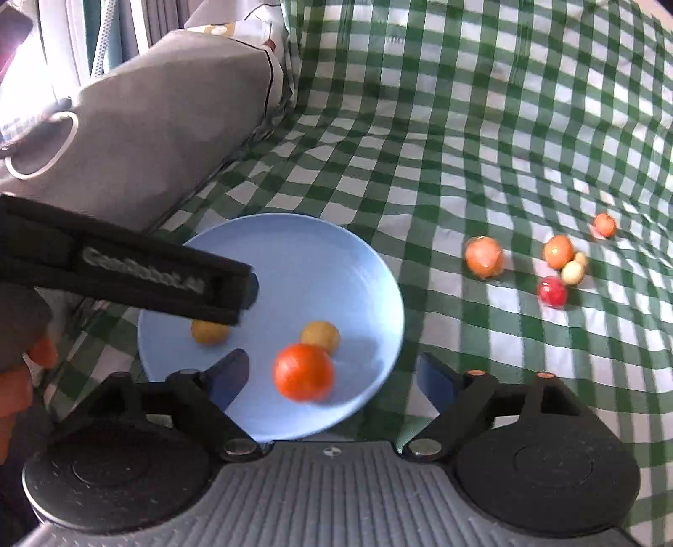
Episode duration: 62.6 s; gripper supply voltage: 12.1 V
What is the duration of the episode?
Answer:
The episode lasts 62.6 s.
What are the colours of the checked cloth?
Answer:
The checked cloth is green and white.
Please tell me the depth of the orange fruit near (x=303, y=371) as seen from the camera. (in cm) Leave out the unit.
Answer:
19.4
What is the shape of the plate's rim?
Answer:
The plate's rim is round.
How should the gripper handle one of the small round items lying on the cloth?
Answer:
It should close gently around the sides of the item, using light force so that it is neither crushed nor sent rolling away.
